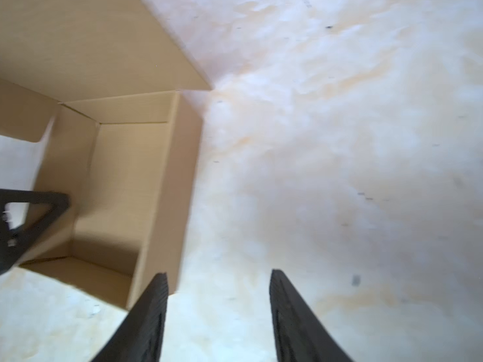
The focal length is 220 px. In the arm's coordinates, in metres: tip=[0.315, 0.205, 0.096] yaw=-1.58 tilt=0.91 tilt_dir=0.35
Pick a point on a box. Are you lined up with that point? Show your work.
Box: at (25, 49)
Where the gripper would land if it went straight down: (260, 270)
Gap right in the image ≈ -0.108 m
Gap up in the image ≈ 0.126 m
Image right, in the arm's axes = (cos(yaw), sin(yaw)) = (cos(-1.58), sin(-1.58)) = (-0.009, -1.000)
Image up, in the arm's axes = (-sin(yaw), cos(yaw)) = (1.000, -0.009)
Move = gap right × image right + gap up × image up = -0.108 × (-0.009, -1.000) + 0.126 × (1.000, -0.009) = (0.127, 0.107) m
New position = tip + move = (0.315, 0.205) + (0.127, 0.107) = (0.442, 0.312) m
Length of the move = √(0.127² + 0.107²) = 0.166 m
Lined up (within 0.02 m)? 0.166 ≥ 0.02, so no
